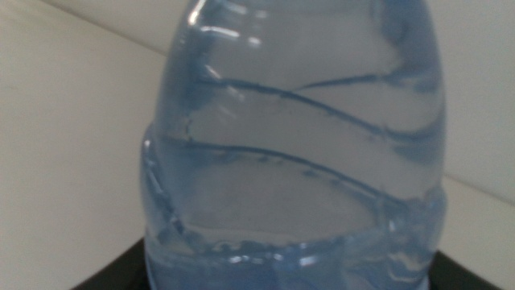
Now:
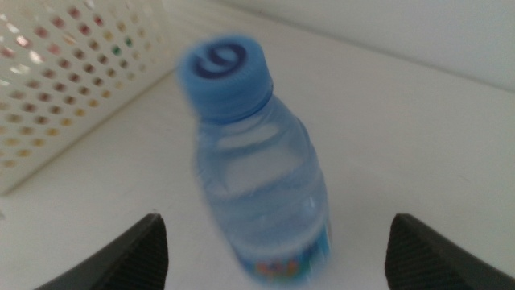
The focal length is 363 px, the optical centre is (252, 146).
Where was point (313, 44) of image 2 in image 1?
[124, 41]
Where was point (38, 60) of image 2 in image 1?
out of view
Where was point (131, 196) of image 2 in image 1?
out of view
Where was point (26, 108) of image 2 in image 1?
out of view
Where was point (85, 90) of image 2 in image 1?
out of view
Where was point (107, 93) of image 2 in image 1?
out of view
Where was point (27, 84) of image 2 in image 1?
out of view
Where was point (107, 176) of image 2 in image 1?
out of view
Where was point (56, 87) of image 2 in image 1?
out of view
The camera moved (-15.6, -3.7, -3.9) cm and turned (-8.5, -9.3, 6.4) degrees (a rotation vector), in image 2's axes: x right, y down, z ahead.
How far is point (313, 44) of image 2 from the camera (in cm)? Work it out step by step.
Same point in image 1: (124, 41)
Lens distortion: small
With the camera's turn undone = (124, 41) rotated by (8.5, 9.3, -6.4) degrees = (169, -2)
Disparity in x = 169 − 313 = -144 px
Pixels from centre = 169 − 252 = -83 px
Depth = (focal length × move right − pixels from centre × move ahead) / disparity = (363 × (-15.6) − (-83) × (-3.9)) / (-144) = (-5662.8 − 323.7) / (-144) = -5986.5 / (-144) = 41.6 cm
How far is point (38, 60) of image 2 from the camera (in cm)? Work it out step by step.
Same point in image 1: out of view, so can't triangulate
Depth ≈ 30.3 cm
